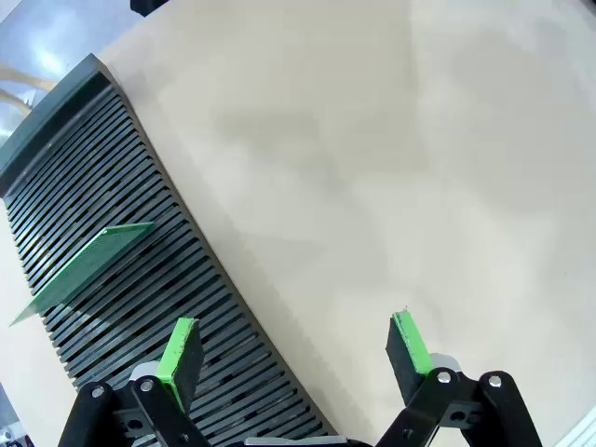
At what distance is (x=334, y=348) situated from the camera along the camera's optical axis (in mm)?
237

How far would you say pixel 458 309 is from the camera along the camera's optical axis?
231mm

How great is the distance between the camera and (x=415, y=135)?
0.250 meters

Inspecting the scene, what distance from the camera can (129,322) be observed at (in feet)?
0.759

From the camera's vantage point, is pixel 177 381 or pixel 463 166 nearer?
pixel 177 381

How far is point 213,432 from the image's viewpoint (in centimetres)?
21.4

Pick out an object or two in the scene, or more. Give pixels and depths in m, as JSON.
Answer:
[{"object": "black slotted rack", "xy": [122, 158], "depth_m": 0.251}]

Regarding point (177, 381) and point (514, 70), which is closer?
point (177, 381)

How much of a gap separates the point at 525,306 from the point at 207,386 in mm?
254

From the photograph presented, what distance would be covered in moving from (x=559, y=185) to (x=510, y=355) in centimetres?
15.2

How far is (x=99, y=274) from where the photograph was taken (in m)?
0.239

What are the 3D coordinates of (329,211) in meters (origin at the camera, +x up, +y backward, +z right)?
(0.013, -0.250, 0.023)

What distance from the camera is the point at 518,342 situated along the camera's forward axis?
0.221 meters

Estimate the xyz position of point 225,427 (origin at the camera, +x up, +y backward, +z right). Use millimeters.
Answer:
(-146, -214, -52)

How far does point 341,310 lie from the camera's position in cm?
24.0

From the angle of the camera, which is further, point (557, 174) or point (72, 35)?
point (72, 35)

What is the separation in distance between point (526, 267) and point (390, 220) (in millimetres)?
123

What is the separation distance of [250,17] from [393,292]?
28.0 centimetres
